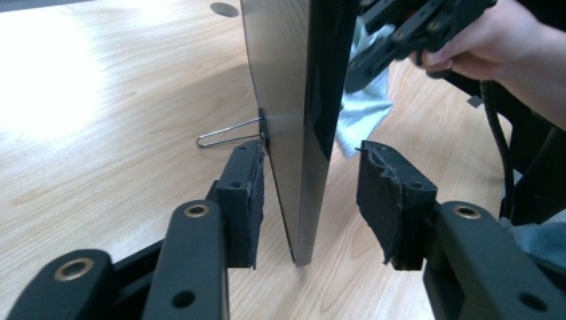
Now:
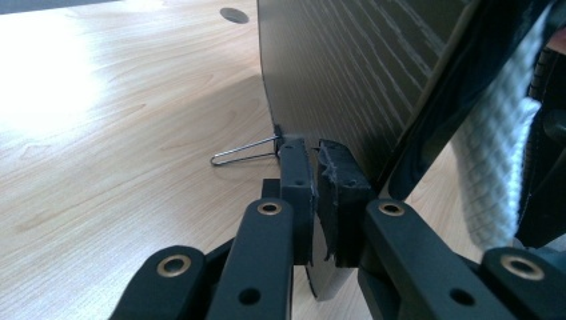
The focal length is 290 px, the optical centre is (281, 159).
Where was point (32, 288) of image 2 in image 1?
[26, 254]
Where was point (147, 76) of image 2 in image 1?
[138, 66]
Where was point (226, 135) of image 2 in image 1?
[213, 119]
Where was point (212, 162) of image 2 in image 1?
[198, 143]
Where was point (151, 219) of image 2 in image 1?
[138, 194]
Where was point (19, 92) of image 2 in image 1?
[15, 82]
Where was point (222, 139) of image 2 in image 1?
[209, 123]
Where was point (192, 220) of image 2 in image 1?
[178, 196]
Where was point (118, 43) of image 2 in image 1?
[110, 36]
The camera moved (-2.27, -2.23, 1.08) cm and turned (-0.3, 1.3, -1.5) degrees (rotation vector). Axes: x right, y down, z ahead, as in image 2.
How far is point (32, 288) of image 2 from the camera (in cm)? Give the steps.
Same point in image 1: (26, 254)
Lens distortion: small
Without the rotation = (26, 254) rotated by (0.3, -1.3, 1.5) degrees = (12, 247)
Disparity in y = 247 - 288 = -41 px
Pixels from centre = 247 - 159 = 88 px
Depth = (focal length * move down - pixels from centre * move ahead) / disparity = (290 * (-2.23) - 88 * 1.08) / (-41) = (-646.7 - 95.04) / (-41) = -741.74 / (-41) = 18.1 cm
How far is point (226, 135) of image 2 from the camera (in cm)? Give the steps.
Same point in image 1: (213, 119)
Lens distortion: small
Without the rotation = (213, 119) rotated by (0.3, -1.3, 1.5) degrees = (207, 115)
Disparity in y = 115 - 135 = -20 px
Pixels from centre = 115 - 159 = -44 px
Depth = (focal length * move down - pixels from centre * move ahead) / disparity = (290 * (-2.23) - (-44) * 1.08) / (-20) = (-646.7 - (-47.52)) / (-20) = -599.18 / (-20) = 30.0 cm
